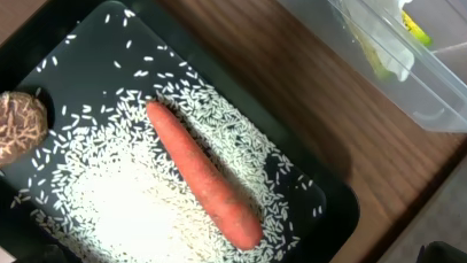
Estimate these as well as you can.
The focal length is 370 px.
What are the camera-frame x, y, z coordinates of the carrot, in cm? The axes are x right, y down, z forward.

[-1.4, 5.4, 27.7]

